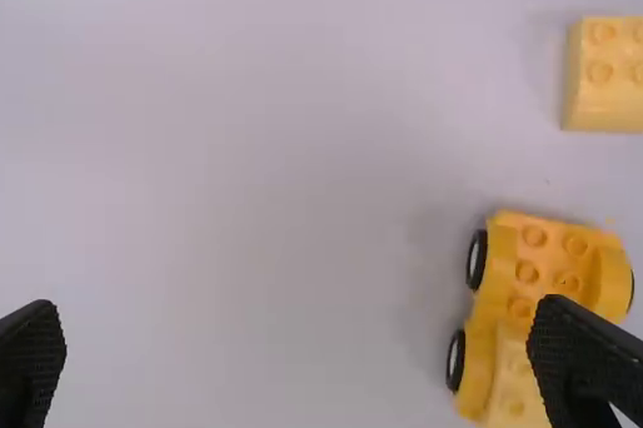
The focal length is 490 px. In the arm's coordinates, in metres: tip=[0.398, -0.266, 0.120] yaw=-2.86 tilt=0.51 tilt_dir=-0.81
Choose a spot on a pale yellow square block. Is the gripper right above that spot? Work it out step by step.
Pale yellow square block: pixel (617, 53)
Going straight down, the gripper lands at: (374, 218)
Gap right in the picture ≈ 0.098 m
Gap up in the picture ≈ 0.070 m
Picture right, in the arm's axes = (cos(yaw), sin(yaw)) = (cos(-2.86), sin(-2.86)) = (-0.961, -0.278)
Picture up, in the arm's axes = (-sin(yaw), cos(yaw)) = (0.278, -0.961)
Move = gap right * picture right + gap up * picture up = 0.098 * (-0.961, -0.278) + 0.070 * (0.278, -0.961) = (-0.075, -0.095) m
Target = tip + move = (0.398, -0.266) + (-0.075, -0.095) = (0.323, -0.361) m
Length of the move = sqrt((-0.075)^2 + (-0.095)^2) = 0.121 m
Lined up (within 0.02 m)? 0.121 >= 0.02, so no
